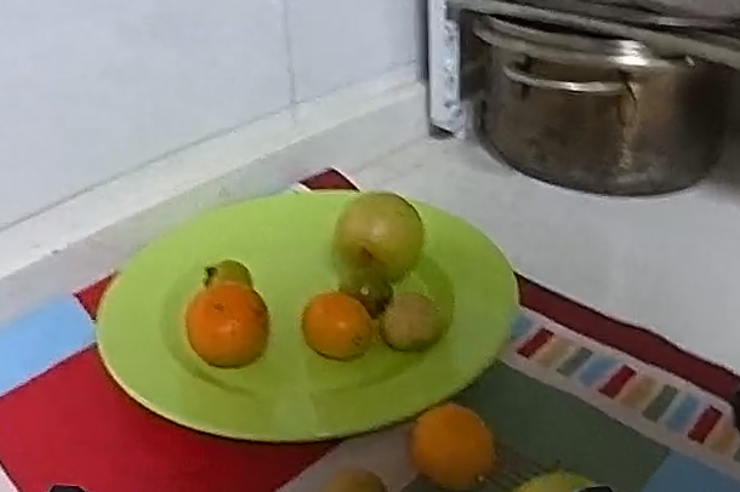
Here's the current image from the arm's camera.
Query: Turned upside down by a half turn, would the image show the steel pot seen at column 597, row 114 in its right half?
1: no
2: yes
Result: 1
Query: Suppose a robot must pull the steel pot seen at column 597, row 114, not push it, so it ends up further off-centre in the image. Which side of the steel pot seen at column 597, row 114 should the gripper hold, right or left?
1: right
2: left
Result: 1
